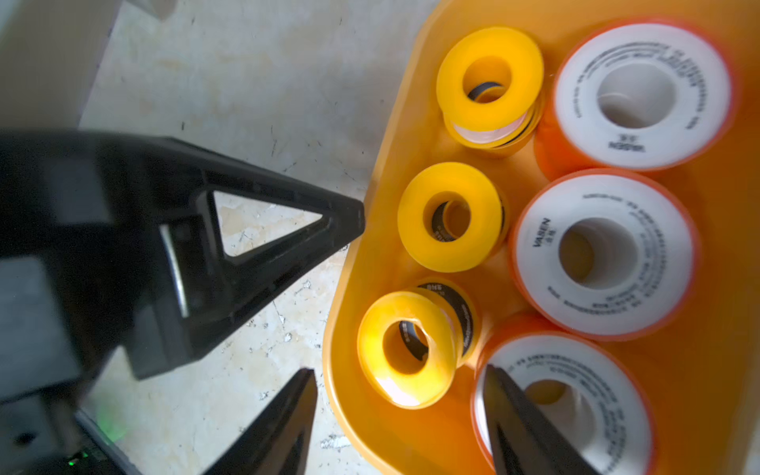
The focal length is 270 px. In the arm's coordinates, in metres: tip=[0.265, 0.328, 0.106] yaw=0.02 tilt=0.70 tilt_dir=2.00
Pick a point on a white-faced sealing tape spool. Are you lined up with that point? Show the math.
White-faced sealing tape spool: at (613, 206)
Going straight down, the gripper lands at: (420, 350)
Gap right in the picture ≈ 0.088 m
Gap up in the picture ≈ 0.064 m
Picture right, in the arm's axes = (cos(yaw), sin(yaw)) = (cos(0.02), sin(0.02)) = (1.000, 0.020)
Picture up, in the arm's axes = (-sin(yaw), cos(yaw)) = (-0.020, 1.000)
Move = gap right × picture right + gap up × picture up = 0.088 × (1.000, 0.020) + 0.064 × (-0.020, 1.000) = (0.087, 0.066) m
Goal = tip + move = (0.265, 0.328) + (0.087, 0.066) = (0.352, 0.394) m
Length of the move = √(0.087² + 0.066²) = 0.109 m
Lined up (within 0.02 m)? 0.109 ≥ 0.02, so no
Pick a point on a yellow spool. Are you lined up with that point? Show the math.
Yellow spool: at (449, 182)
Going straight down, the gripper lands at: (420, 350)
Gap right in the picture ≈ 0.019 m
Gap up in the picture ≈ 0.083 m
Picture right, in the arm's axes = (cos(yaw), sin(yaw)) = (cos(0.02), sin(0.02)) = (1.000, 0.020)
Picture up, in the arm's axes = (-sin(yaw), cos(yaw)) = (-0.020, 1.000)
Move = gap right × picture right + gap up × picture up = 0.019 × (1.000, 0.020) + 0.083 × (-0.020, 1.000) = (0.017, 0.083) m
Goal = tip + move = (0.265, 0.328) + (0.017, 0.083) = (0.282, 0.411) m
Length of the move = √(0.017² + 0.083²) = 0.085 m
Lined up (within 0.02 m)? 0.085 ≥ 0.02, so no
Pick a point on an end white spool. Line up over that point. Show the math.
End white spool: at (600, 416)
Going straight down, the gripper lands at: (420, 350)
Gap right in the picture ≈ 0.075 m
Gap up in the picture ≈ -0.015 m
Picture right, in the arm's axes = (cos(yaw), sin(yaw)) = (cos(0.02), sin(0.02)) = (1.000, 0.020)
Picture up, in the arm's axes = (-sin(yaw), cos(yaw)) = (-0.020, 1.000)
Move = gap right × picture right + gap up × picture up = 0.075 × (1.000, 0.020) + (-0.015) × (-0.020, 1.000) = (0.075, -0.013) m
Goal = tip + move = (0.265, 0.328) + (0.075, -0.013) = (0.340, 0.315) m
Length of the move = √(0.075² + (-0.013)²) = 0.076 m
Lined up already (within 0.02 m)? 0.076 ≥ 0.02, so no
